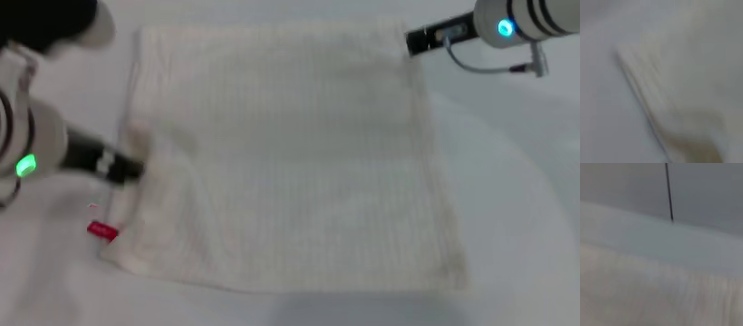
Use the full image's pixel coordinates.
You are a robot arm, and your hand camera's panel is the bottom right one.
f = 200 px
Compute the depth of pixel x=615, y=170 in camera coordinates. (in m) About 0.306 m
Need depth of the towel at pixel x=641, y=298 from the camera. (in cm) About 27.3 cm
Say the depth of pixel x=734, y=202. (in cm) About 26.3 cm
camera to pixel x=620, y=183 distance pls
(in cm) About 32.2 cm
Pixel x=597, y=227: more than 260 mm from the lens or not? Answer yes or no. Yes
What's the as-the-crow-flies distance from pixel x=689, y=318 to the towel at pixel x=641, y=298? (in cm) About 6.8 cm
